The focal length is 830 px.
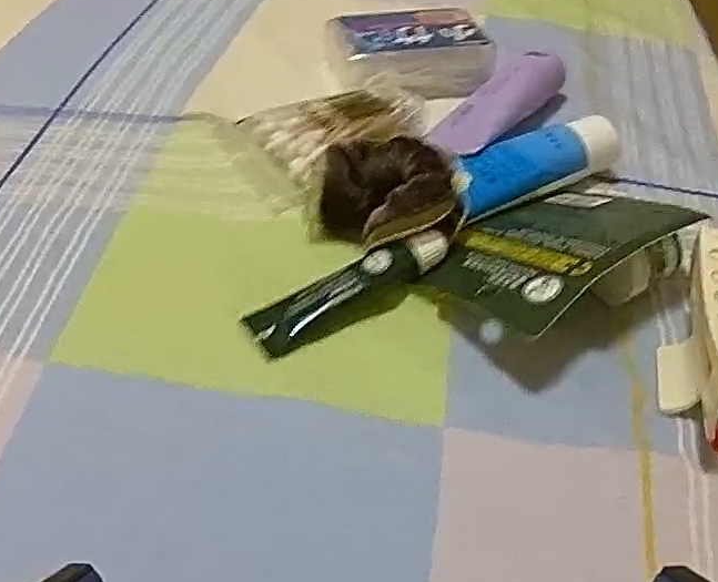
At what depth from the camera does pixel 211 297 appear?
0.32 m

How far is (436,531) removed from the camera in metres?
0.25

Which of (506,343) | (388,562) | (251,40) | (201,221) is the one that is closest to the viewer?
(388,562)

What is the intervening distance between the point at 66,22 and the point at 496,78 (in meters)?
0.28

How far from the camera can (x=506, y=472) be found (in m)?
0.26

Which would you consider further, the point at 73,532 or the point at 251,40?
the point at 251,40

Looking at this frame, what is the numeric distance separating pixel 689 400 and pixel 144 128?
0.951 feet

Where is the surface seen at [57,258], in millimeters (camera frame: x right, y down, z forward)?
(-128, -15, 335)

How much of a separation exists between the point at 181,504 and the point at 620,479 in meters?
0.14

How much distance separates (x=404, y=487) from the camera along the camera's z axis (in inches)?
10.22

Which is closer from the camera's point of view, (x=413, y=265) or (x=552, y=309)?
(x=552, y=309)

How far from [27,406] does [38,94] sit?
0.752 feet

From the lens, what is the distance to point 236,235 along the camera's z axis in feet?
1.14

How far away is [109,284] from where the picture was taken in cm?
32.3

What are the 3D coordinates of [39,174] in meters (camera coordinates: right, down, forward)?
(-0.154, -0.059, 0.378)

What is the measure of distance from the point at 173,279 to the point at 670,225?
19.7 cm

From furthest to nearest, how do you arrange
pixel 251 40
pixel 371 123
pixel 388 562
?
pixel 251 40 → pixel 371 123 → pixel 388 562

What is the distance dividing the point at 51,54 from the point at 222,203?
0.20m

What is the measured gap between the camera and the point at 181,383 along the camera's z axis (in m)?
0.29

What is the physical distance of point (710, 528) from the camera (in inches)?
9.84

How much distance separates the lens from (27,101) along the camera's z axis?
0.43m

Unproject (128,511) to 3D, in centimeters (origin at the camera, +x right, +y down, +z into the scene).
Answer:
(-7.3, 6.8, 24.7)

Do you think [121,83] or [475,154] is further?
[121,83]
